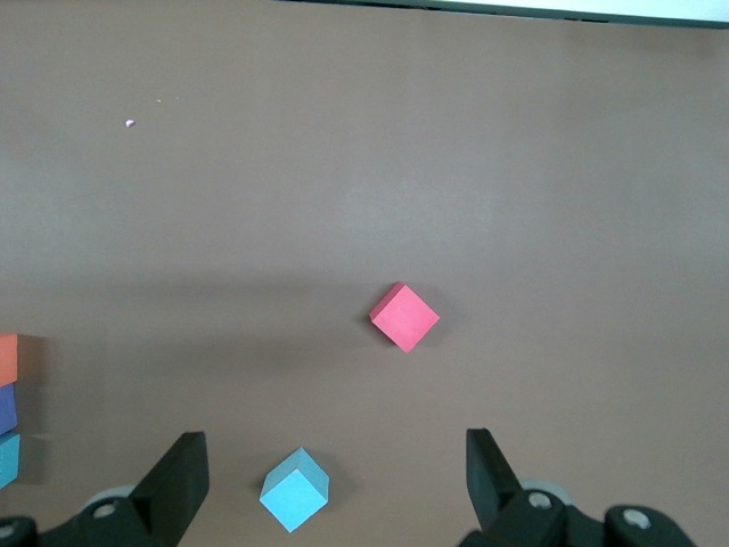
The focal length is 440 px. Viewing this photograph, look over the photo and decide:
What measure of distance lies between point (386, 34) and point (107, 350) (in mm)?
544

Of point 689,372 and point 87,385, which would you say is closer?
point 87,385

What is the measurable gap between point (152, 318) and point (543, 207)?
1.756 feet

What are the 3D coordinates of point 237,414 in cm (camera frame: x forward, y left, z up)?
(58.2, 17.2, -18.4)

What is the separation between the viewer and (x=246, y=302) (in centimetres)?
57.3

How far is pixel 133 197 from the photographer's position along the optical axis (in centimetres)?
55.7

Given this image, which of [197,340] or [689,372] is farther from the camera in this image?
[689,372]

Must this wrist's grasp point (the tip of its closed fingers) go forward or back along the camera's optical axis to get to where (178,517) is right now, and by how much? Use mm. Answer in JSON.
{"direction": "back", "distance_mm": 39}

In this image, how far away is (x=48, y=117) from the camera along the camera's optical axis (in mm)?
545

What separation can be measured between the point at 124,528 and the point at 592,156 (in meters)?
0.643

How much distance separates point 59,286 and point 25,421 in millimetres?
182

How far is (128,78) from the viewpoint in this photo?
0.547m

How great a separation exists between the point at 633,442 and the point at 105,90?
0.849m

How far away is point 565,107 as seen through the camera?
58.1 cm

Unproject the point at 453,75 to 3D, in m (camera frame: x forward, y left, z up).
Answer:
(0.570, -0.112, 0.259)

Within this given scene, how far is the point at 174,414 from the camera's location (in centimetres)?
57.7

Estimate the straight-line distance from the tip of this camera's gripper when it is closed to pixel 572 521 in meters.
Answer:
0.086

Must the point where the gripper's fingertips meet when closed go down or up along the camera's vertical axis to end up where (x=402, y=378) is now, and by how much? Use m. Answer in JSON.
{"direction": "down", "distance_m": 0.079}

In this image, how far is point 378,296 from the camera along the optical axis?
58.3cm

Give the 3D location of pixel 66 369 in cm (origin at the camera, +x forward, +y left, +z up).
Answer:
(56.6, 39.0, -12.2)

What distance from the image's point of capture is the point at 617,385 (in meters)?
0.610

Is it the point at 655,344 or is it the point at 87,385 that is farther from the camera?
the point at 655,344

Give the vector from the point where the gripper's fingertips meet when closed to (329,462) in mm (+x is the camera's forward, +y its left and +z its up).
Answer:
(430, 40, -193)

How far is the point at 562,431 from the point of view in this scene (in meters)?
0.610

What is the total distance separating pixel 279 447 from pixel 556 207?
490mm
